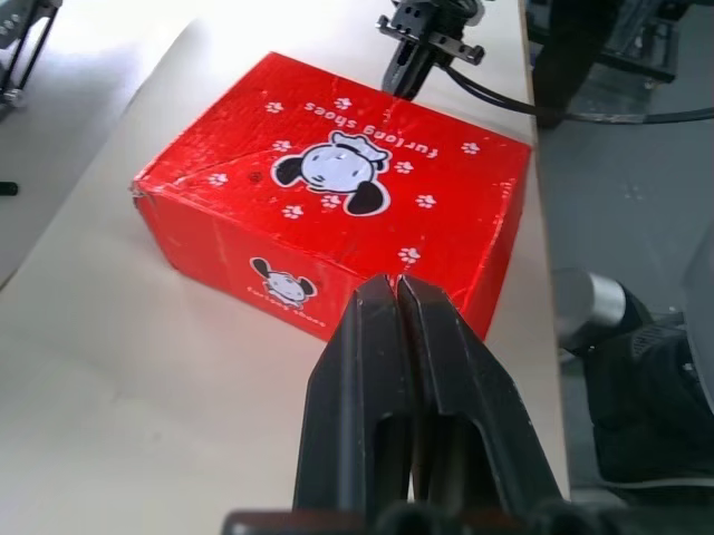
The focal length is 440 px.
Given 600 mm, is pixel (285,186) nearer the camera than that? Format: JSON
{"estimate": true}
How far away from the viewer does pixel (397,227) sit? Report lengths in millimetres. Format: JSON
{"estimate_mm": 245}
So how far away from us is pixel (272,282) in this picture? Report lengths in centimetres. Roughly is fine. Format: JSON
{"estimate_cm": 26}
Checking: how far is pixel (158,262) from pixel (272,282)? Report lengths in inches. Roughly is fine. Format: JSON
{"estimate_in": 4}
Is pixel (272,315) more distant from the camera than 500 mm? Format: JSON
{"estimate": false}
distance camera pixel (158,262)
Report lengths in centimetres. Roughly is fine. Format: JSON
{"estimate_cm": 31}
